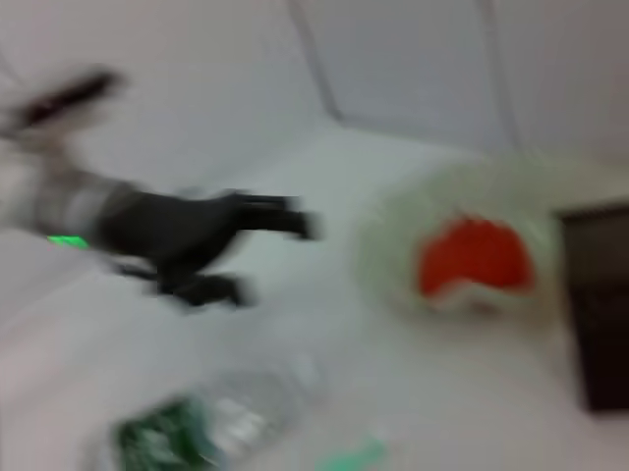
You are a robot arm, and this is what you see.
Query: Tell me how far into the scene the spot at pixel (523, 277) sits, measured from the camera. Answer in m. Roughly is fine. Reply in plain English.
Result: It's 0.44 m away.
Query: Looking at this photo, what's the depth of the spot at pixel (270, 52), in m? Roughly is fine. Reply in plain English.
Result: Approximately 0.90 m.
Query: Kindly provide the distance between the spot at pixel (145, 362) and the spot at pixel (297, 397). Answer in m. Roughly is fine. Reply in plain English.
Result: Looks like 0.21 m.
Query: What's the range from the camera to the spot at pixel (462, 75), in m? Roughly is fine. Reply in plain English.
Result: About 0.67 m.
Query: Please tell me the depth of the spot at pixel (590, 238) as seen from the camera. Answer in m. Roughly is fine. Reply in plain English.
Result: It's roughly 0.34 m from the lens.
